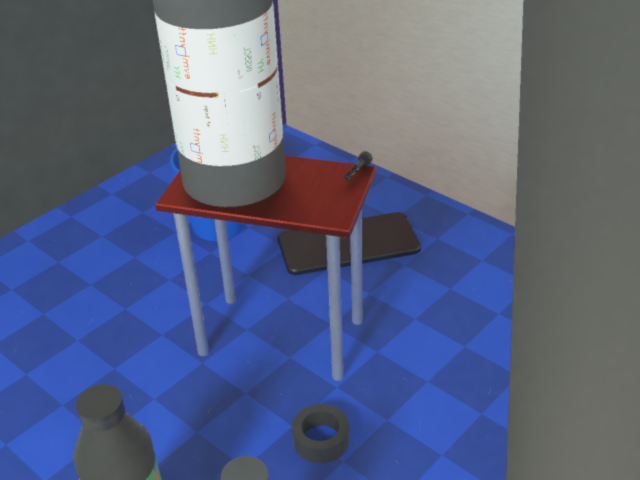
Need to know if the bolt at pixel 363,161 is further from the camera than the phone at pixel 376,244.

No.

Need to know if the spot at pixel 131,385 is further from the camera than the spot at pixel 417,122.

No.

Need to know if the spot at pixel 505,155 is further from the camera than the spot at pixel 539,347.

Yes.

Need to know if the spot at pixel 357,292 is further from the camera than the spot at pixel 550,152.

Yes.

